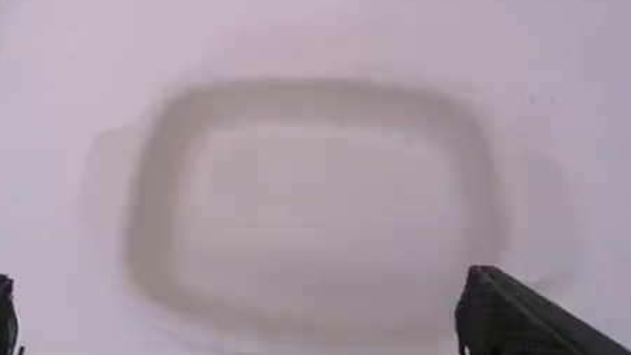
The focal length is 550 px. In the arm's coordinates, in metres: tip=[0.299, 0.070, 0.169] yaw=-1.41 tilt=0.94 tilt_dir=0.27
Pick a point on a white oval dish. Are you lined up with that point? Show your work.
White oval dish: pixel (311, 206)
Where the gripper would land, going straight down: (304, 352)
Gap right in the image ≈ 0.007 m
Gap up in the image ≈ 0.075 m
Image right, in the arm's axes = (cos(yaw), sin(yaw)) = (cos(-1.41), sin(-1.41)) = (0.160, -0.987)
Image up, in the arm's axes = (-sin(yaw), cos(yaw)) = (0.987, 0.160)
Move = gap right × image right + gap up × image up = 0.007 × (0.160, -0.987) + 0.075 × (0.987, 0.160) = (0.075, 0.005) m
New position = tip + move = (0.299, 0.070) + (0.075, 0.005) = (0.374, 0.075) m
Distance to move = √(0.075² + 0.005²) = 0.075 m
Lined up (within 0.02 m)? 0.075 ≥ 0.02, so no
